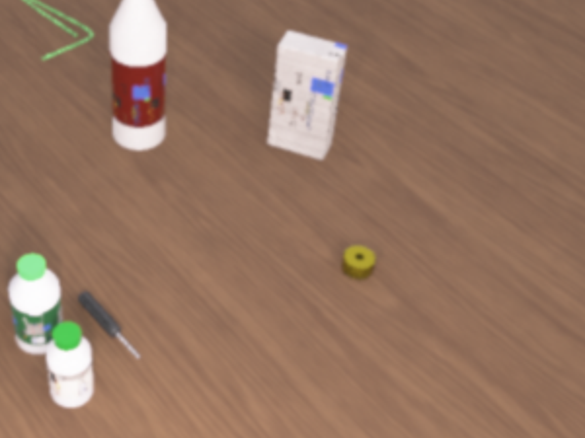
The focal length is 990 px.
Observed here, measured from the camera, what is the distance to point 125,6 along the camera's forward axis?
1.271m

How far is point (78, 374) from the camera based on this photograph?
1.063 meters

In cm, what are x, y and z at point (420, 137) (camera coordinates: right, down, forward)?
(18.7, -12.2, 149.4)

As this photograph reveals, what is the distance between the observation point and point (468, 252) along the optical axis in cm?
133.5

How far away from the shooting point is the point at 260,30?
1.657 m

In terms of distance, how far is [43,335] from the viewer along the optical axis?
112.5cm

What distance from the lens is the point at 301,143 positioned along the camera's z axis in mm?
1428

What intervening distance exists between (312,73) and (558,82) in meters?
0.482

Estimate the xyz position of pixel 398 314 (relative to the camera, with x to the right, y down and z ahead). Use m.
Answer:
(0.128, 0.116, 1.247)

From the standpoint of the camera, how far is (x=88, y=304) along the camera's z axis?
1.183 metres

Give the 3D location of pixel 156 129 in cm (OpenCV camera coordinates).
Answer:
(-19.3, -12.8, 140.6)

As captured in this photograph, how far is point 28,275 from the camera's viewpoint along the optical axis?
1067mm

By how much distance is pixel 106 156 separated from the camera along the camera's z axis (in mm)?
1398
